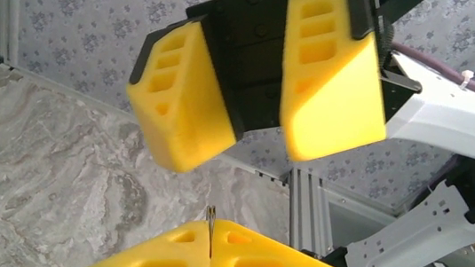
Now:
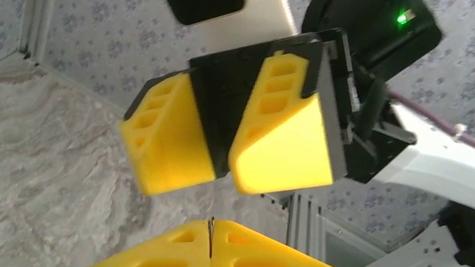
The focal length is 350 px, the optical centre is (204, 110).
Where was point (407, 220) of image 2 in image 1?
[410, 181]
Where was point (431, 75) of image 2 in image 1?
[419, 31]
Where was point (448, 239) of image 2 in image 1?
[458, 199]
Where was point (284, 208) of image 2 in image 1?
[284, 184]
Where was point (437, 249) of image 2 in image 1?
[446, 210]
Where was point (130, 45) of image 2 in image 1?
[105, 37]
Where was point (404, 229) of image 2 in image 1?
[407, 190]
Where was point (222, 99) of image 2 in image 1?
moved
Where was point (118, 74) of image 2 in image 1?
[98, 69]
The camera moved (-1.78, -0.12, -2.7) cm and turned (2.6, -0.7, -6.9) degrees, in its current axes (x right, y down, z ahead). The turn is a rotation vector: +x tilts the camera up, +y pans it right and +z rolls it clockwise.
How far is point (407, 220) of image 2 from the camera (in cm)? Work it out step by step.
Match in image 1: (410, 181)
Lens distortion: small
Corrected for the turn = (410, 181) rotated by (-2.6, 0.7, 6.9) degrees = (407, 223)
Parallax in y = 223 - 220 = 3 px, too small to triangulate
Depth by eye ~ 82.0 cm
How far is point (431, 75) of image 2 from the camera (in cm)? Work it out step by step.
Match in image 1: (419, 31)
Lens distortion: small
Corrected for the turn = (419, 31) rotated by (-2.6, 0.7, 6.9) degrees = (430, 74)
Parallax in x = 430 - 431 = -1 px, too small to triangulate
Depth by eye ~ 63.1 cm
